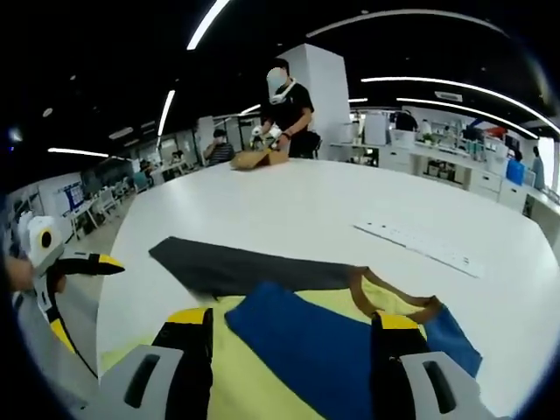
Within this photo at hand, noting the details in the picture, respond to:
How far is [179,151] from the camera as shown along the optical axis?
4.673 meters

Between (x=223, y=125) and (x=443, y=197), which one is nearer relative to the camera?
(x=443, y=197)

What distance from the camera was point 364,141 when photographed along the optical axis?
2.080 m

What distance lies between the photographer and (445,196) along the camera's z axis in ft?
1.589

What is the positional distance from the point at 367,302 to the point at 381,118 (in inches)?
91.86

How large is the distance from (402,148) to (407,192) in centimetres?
168.8

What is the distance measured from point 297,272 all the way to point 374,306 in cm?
12.7

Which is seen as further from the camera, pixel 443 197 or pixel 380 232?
pixel 443 197

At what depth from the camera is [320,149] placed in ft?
8.197

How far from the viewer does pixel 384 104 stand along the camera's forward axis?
4.439 meters

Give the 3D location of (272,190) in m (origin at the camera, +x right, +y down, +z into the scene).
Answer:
(-0.060, -0.131, 0.668)

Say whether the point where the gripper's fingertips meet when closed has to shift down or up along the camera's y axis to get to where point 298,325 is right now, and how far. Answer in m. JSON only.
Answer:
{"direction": "down", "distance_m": 0.058}

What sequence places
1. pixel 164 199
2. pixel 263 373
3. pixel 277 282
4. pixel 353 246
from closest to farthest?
pixel 263 373 → pixel 277 282 → pixel 353 246 → pixel 164 199

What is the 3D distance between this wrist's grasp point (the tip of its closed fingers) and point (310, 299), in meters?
0.110

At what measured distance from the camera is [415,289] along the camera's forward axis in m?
0.213

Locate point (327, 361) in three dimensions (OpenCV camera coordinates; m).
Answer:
(0.039, 0.136, 0.147)

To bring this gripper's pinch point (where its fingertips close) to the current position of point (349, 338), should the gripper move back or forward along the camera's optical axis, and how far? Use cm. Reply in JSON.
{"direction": "forward", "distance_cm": 4.0}

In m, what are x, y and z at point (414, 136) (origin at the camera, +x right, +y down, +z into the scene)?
(1.585, -1.131, 1.757)

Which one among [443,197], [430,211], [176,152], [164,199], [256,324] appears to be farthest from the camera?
[176,152]

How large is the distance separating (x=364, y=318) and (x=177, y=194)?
3.210 feet

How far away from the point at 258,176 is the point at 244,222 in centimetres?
51.0

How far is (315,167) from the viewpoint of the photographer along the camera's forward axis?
3.133 ft

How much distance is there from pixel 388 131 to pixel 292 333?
2.456 metres

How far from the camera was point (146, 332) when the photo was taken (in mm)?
178

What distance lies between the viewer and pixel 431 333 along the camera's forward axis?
141 mm

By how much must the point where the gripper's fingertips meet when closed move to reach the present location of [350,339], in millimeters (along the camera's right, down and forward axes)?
(55, 67, 39)
